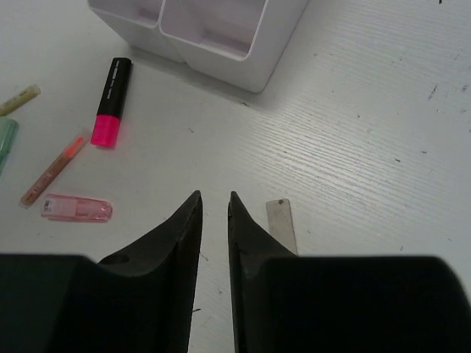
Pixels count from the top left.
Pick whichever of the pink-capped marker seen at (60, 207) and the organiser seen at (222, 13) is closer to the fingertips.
the organiser
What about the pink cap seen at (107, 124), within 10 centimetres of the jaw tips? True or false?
false
